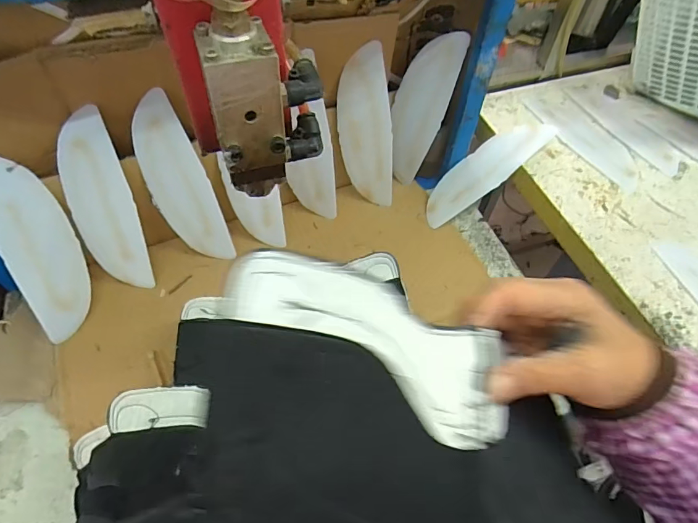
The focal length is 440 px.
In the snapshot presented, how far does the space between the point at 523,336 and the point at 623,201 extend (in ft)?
1.436

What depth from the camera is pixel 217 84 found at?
20.3 centimetres

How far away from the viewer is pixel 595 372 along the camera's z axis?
231 millimetres

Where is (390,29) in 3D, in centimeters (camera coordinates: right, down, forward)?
(5.1, -28.8, 54.2)

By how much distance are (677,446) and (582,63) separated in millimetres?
749

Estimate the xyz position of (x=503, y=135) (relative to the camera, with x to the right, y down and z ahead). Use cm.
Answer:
(23.4, -19.0, 66.1)

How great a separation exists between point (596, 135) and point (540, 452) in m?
0.581

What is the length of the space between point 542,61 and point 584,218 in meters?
0.326

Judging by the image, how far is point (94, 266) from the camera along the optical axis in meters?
0.547

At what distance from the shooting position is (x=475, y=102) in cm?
58.1

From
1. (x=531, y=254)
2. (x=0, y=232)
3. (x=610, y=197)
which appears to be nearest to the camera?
(x=0, y=232)

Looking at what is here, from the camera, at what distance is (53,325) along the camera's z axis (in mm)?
517

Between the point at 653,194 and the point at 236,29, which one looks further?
the point at 653,194

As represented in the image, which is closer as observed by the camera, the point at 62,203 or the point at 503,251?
the point at 62,203

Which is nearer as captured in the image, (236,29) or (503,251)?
(236,29)

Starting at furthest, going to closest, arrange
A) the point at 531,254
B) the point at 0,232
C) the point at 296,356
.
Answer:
the point at 531,254
the point at 0,232
the point at 296,356

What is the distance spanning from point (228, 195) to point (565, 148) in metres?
0.497

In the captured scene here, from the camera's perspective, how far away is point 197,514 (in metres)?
0.170

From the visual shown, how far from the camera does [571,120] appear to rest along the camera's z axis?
69.2 cm

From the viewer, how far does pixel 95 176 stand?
0.520 meters

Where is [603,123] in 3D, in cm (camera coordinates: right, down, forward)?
(40.2, -21.8, 69.1)

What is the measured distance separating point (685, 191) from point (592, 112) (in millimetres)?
187

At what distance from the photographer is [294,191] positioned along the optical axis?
632 mm
